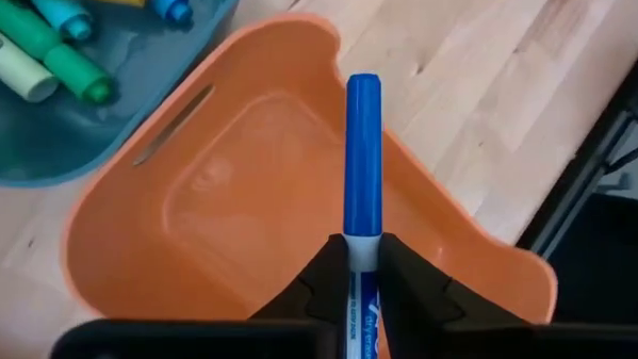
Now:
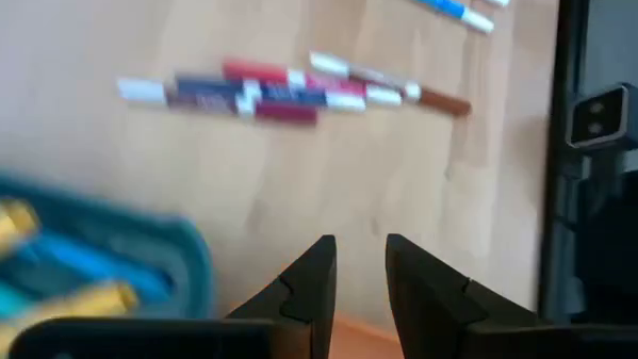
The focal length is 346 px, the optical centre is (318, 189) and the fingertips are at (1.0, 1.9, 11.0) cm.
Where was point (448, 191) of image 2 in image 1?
[510, 66]
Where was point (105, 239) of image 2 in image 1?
out of view
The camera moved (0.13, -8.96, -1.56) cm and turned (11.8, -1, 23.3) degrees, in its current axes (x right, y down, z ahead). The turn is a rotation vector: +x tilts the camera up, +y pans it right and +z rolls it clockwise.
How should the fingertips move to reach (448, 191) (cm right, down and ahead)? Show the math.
In image 1: (510, 66)
Lens distortion: small
Corrected for the turn = (510, 66) rotated by (-11.8, 1, -23.3) degrees = (457, 78)
Parallax in y = 78 - 191 = -113 px
Pixels from centre = 78 - 189 = -111 px
Depth = (focal length * move down - pixels from centre * move ahead) / parallax = (346 * (-8.96) - (-111) * (-1.56)) / (-113) = (-3100.16 - 173.16) / (-113) = -3273.32 / (-113) = 29.0 cm
Right of the camera = (x - centre x) * depth / focal length = (448 - 318) * 29.0 / 346 = 10.9 cm
Down from the camera = (y - centre y) * depth / focal length = (191 - 189) * 29.0 / 346 = 0.2 cm
Offset = (right, down, depth) - fingertips = (10.9, 0.2, 29.0) - (1.0, 1.9, 11.0) = (9.9, -1.7, 18.0) cm
Between the fingers? no
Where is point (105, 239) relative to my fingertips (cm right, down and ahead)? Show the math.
In image 1: out of view, so can't triangulate
Estimated depth ~ 21.2 cm
Right of the camera ~ -13.2 cm
Down from the camera ~ 3.1 cm
Offset = (right, down, depth) - fingertips = (-13.2, 3.1, 21.2) - (1.0, 1.9, 11.0) = (-14.2, 1.2, 10.2) cm
Between the fingers? no
